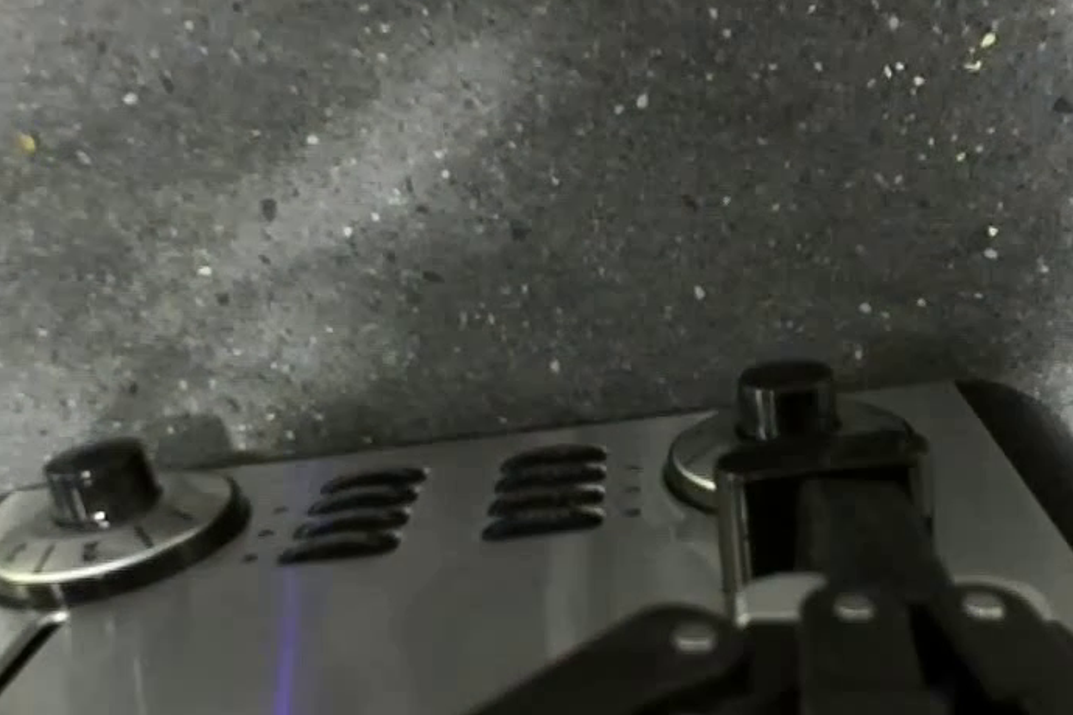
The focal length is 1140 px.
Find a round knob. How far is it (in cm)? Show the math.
Location: (103, 479)
Opposite edges: (91, 443), (112, 524)
Size in the image = sqrt((112 - 91)^2 + (524 - 443)^2) = 84 px
Real size ≈ 1.7 cm
Depth = focal length * real size / size in the image = 1140 * 1.7 / 84 = 23.1 cm
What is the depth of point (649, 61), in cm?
23.9
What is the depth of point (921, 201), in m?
0.251
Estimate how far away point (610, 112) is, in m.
0.243
